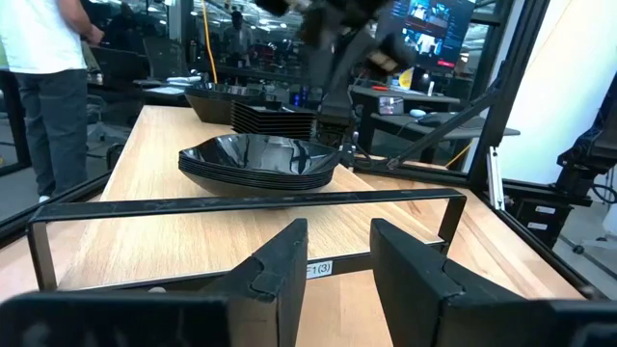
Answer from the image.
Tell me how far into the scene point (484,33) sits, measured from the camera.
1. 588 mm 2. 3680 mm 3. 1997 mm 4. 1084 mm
2
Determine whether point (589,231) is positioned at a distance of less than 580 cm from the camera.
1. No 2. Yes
2
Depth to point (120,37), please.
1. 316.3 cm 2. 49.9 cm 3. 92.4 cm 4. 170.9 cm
1
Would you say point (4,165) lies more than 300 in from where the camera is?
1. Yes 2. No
2
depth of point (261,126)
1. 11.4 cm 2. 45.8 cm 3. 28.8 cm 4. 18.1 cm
3
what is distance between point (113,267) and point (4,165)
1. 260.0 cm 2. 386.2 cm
2
